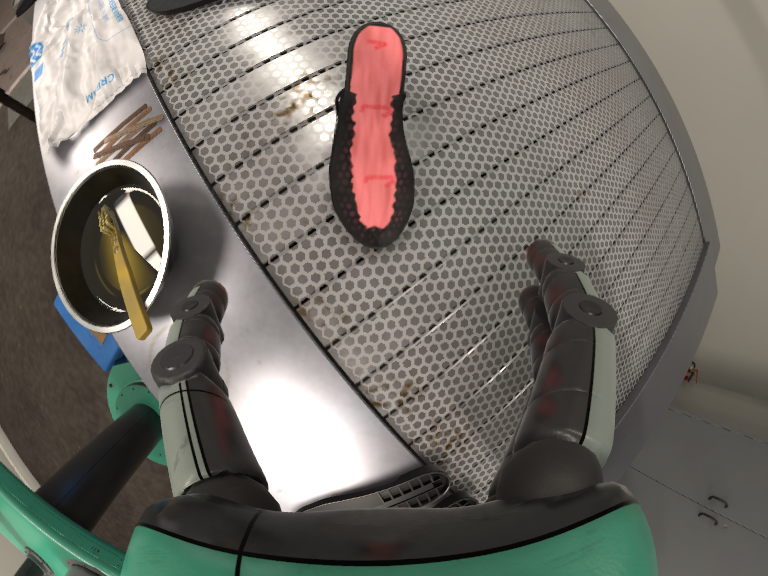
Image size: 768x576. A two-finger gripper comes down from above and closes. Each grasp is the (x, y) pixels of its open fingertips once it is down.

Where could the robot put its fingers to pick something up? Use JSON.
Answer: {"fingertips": [[325, 129], [407, 113]]}

